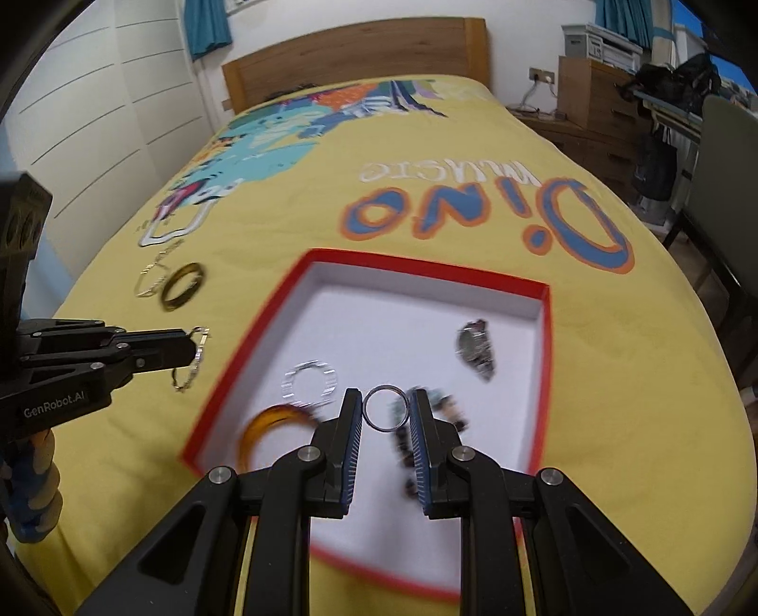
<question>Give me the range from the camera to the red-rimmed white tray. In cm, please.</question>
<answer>~24.1 cm</answer>
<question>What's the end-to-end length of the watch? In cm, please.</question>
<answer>~3.7 cm</answer>
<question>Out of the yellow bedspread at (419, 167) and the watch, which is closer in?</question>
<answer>the watch</answer>
